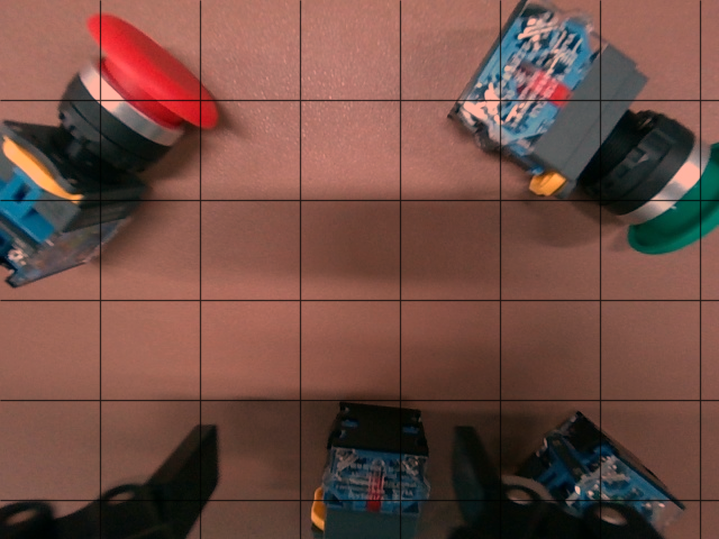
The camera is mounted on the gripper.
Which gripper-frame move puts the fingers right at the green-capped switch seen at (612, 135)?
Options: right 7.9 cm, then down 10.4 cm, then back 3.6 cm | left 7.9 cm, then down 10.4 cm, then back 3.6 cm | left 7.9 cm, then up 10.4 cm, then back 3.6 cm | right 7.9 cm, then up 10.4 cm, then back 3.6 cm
right 7.9 cm, then up 10.4 cm, then back 3.6 cm

